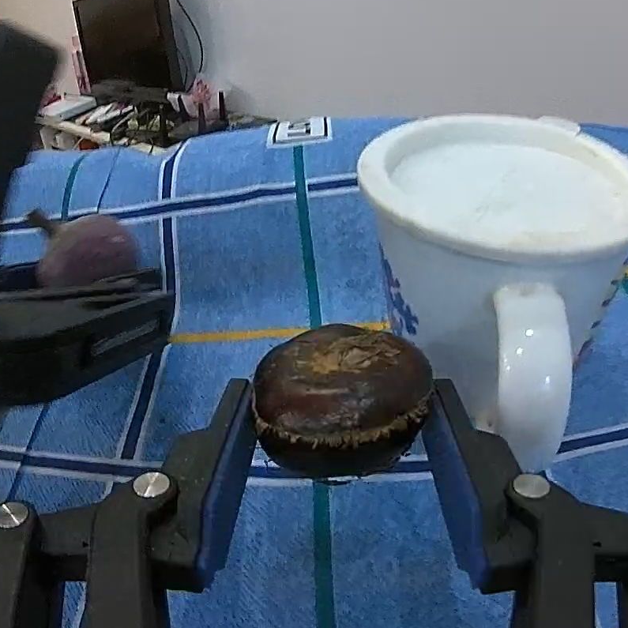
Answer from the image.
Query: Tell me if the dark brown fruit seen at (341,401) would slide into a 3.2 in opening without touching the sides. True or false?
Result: true
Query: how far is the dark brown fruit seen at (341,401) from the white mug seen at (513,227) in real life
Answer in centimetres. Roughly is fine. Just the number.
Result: 7
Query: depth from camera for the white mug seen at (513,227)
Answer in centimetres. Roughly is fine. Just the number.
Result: 12
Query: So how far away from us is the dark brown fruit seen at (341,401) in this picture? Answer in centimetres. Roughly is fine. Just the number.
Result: 10
